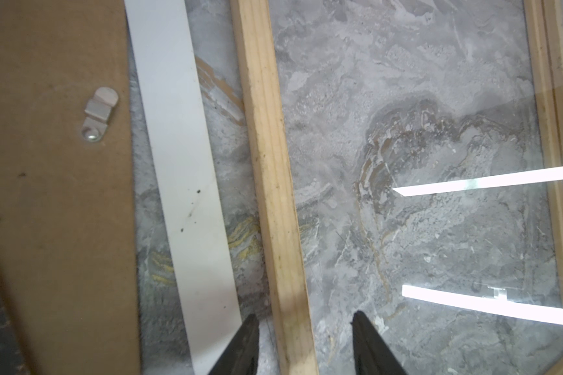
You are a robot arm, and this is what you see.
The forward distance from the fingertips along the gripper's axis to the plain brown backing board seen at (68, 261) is 0.7 centimeters.
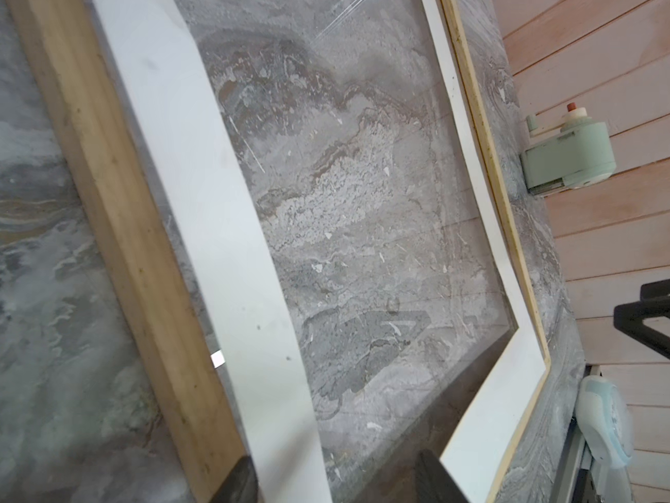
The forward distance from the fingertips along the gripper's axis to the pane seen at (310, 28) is 18.0 centimeters.
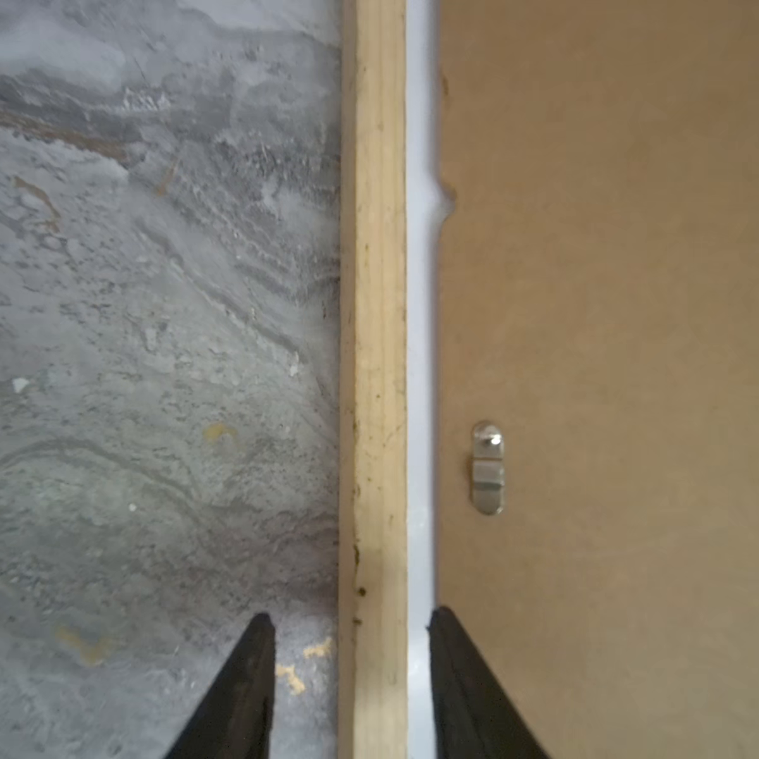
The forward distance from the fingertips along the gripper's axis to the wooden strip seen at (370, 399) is 3.7 centimeters.
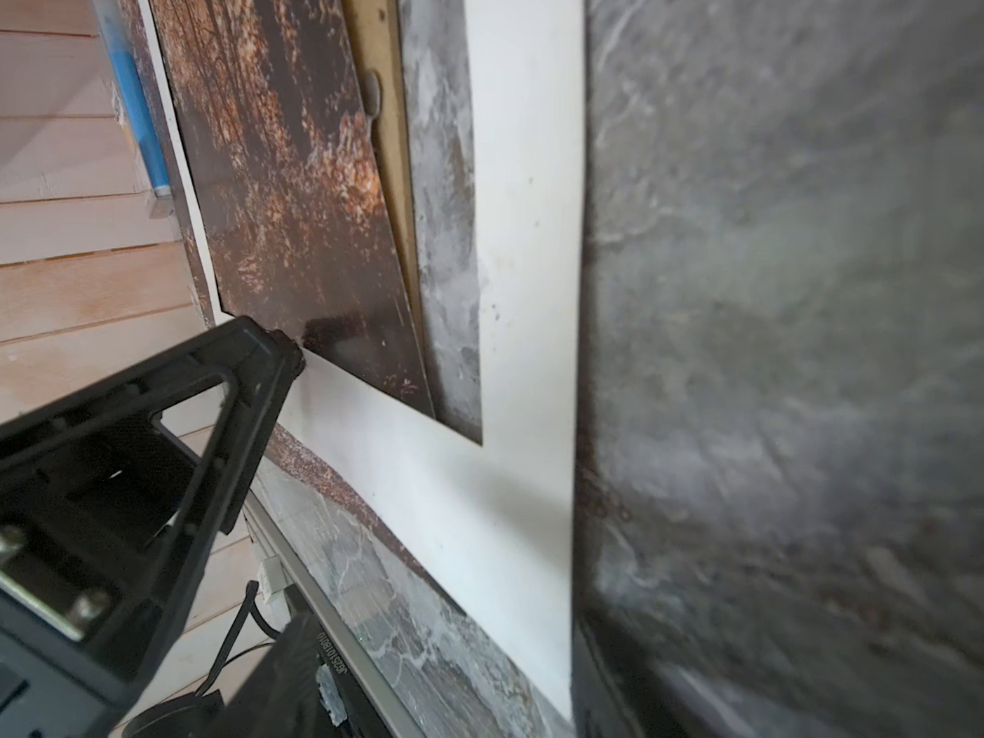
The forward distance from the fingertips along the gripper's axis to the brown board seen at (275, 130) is 10.6 centimeters.
